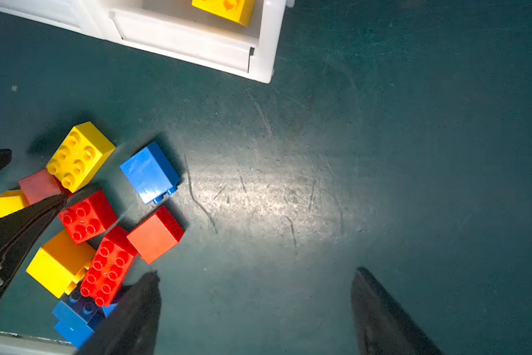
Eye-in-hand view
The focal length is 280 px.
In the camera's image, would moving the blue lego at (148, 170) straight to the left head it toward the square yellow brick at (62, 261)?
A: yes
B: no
A

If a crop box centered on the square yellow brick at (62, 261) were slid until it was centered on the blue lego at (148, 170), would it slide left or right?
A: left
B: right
B

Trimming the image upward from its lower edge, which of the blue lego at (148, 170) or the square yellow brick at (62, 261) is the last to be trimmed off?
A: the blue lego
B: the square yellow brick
A

